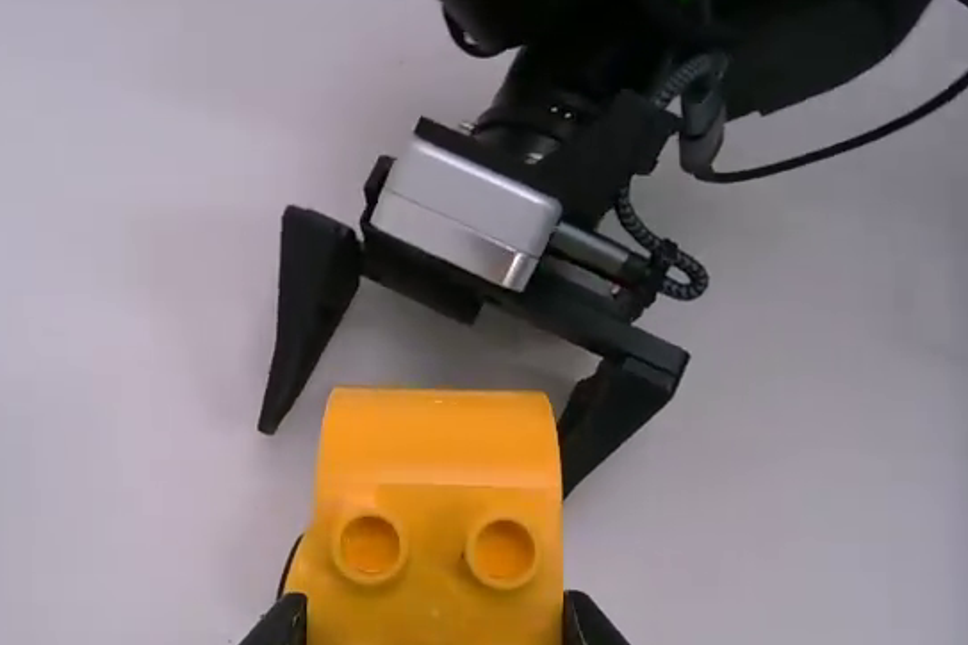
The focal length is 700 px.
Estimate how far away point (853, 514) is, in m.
0.27
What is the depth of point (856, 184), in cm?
34.2
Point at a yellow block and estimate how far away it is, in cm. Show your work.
Position in the image: (428, 560)
Edge pixels: (307, 596), (562, 596)
Size in the image = 562 - 307 = 255 px
True size ≈ 3.2 cm
Distance = focal length × true size / size in the image = 700 × 3.2 / 255 = 8.8 cm
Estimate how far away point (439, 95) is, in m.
0.35
